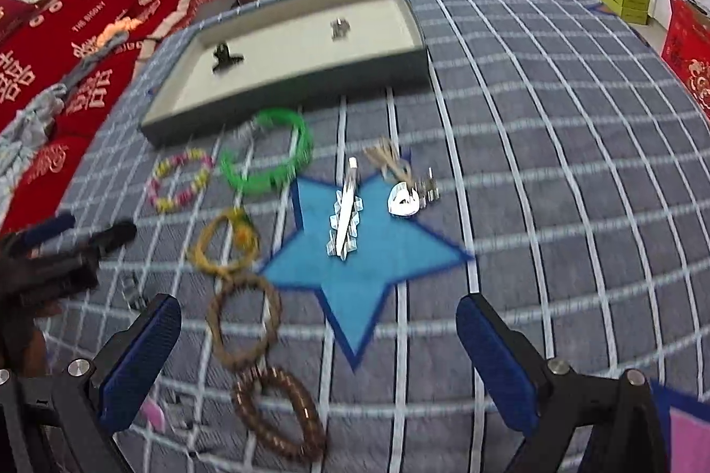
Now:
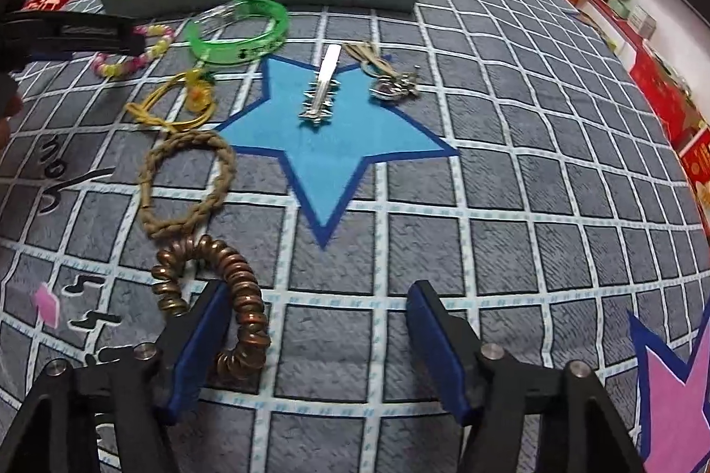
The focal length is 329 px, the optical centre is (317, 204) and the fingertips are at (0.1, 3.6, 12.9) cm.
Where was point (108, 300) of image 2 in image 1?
[200, 411]
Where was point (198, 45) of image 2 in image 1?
[233, 177]
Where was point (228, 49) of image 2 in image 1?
[261, 180]
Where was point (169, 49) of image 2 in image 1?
[209, 178]
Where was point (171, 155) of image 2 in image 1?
[230, 294]
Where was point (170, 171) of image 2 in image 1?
[232, 308]
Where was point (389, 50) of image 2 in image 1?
[407, 146]
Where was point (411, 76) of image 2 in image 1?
[429, 179]
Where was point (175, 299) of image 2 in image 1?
[249, 409]
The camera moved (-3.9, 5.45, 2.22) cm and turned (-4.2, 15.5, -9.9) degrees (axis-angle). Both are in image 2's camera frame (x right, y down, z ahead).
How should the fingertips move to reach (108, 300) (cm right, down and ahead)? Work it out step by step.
Match in image 1: (200, 411)
Lens distortion: too large to triangulate
Estimated depth ≈ 11.9 cm
Right of the camera ≈ -9.2 cm
Down from the camera ≈ 4.2 cm
From the fingertips = (right, down, depth) - fingertips = (-9.2, 4.2, 11.9) - (0.1, 3.6, 12.9) = (-9.3, 0.6, -1.0) cm
Between the fingers? no
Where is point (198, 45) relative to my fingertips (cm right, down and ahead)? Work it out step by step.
Match in image 1: (233, 177)
Lens distortion: too large to triangulate
Estimated depth ≈ 19.5 cm
Right of the camera ≈ -8.1 cm
Down from the camera ≈ -10.9 cm
From the fingertips = (right, down, depth) - fingertips = (-8.1, -10.9, 19.5) - (0.1, 3.6, 12.9) = (-8.2, -14.5, 6.6) cm
Between the fingers? no
